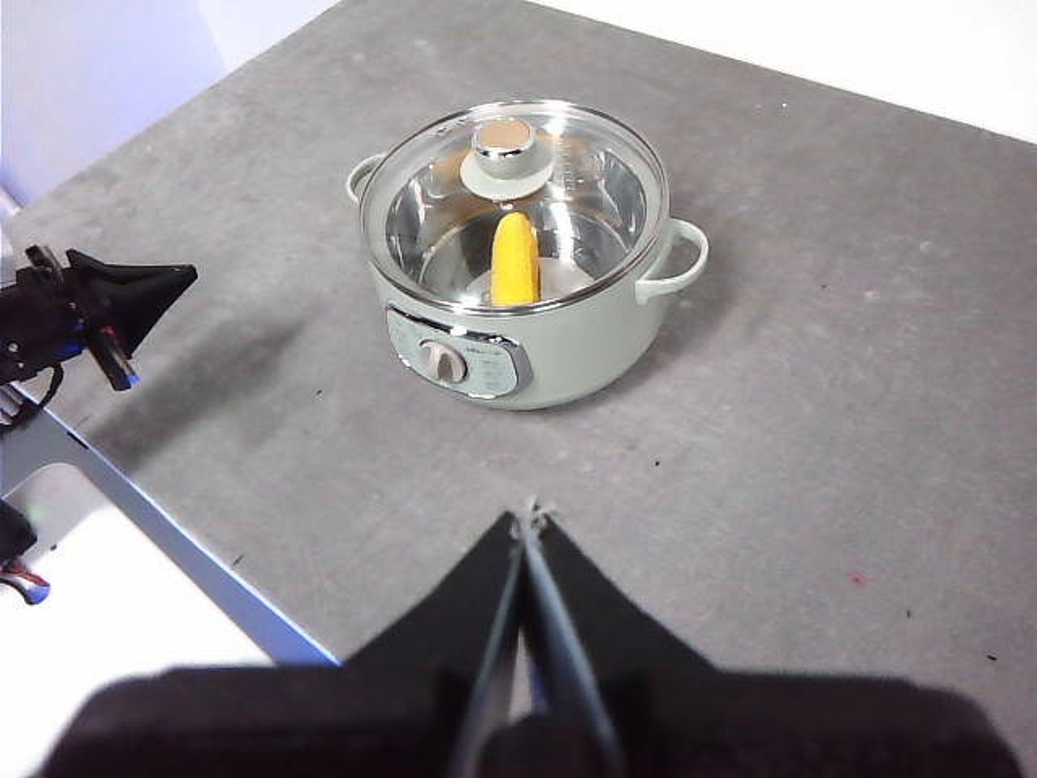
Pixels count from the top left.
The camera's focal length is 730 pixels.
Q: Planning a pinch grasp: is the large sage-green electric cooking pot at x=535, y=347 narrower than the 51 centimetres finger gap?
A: Yep.
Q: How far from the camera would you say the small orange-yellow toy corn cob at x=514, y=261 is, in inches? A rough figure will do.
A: 24 inches.
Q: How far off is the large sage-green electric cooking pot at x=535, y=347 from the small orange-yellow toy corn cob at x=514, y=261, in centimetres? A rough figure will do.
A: 11 centimetres.
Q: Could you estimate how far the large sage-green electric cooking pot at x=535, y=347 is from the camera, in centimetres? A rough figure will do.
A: 52 centimetres.
